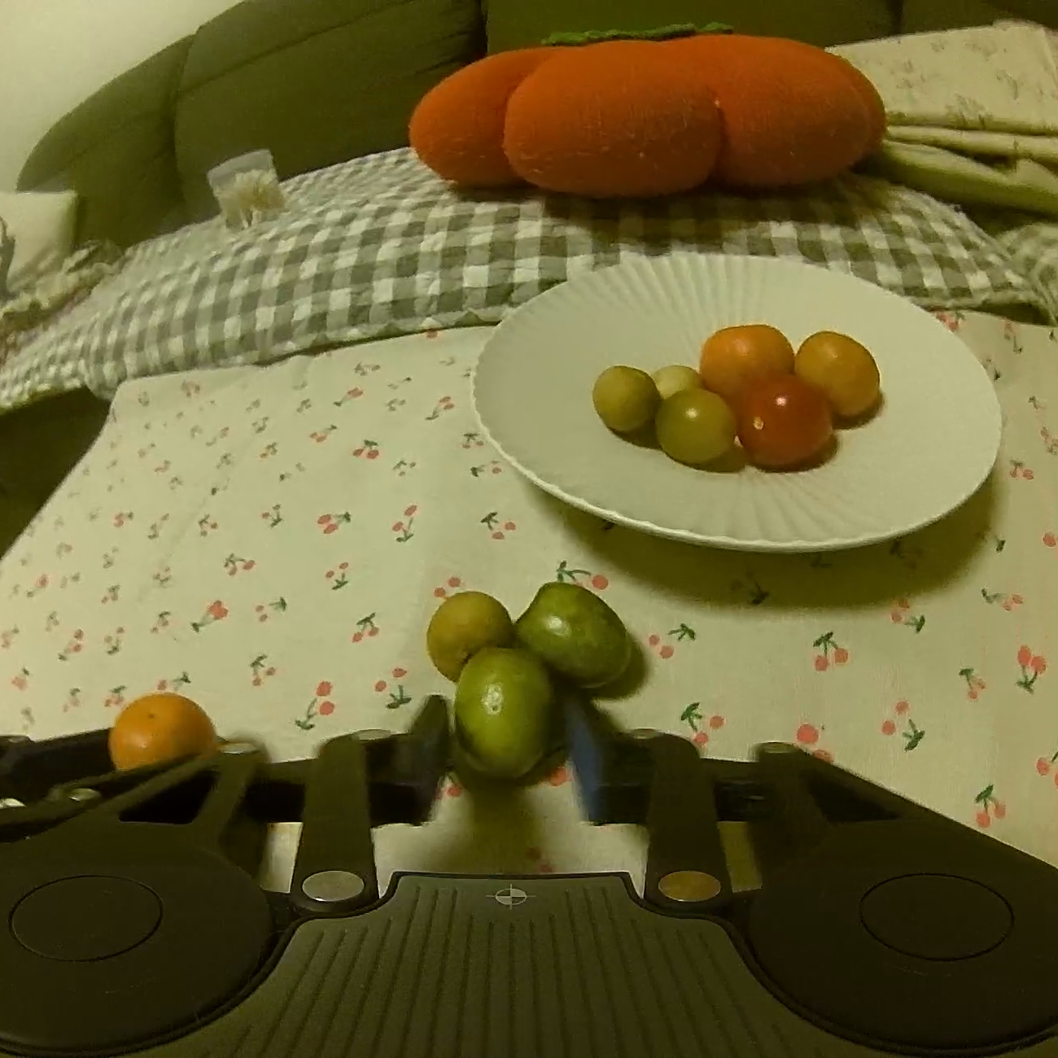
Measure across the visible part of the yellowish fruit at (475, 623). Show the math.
Actual span ≈ 2.6 cm
Endpoints: (428, 653), (503, 607)
Span in pixels = sqrt((503 - 428)^2 + (653 - 607)^2) = 88 px
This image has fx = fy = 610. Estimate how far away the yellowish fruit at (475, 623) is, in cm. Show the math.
Depth = focal length * actual span / span in pixels = 610 * 2.6 / 88 = 18.0 cm
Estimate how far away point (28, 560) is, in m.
0.293
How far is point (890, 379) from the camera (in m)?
0.213
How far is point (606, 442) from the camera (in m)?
0.224
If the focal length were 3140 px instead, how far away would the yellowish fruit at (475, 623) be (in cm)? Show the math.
Depth = focal length * actual span / span in pixels = 3140 * 2.6 / 88 = 92.8 cm
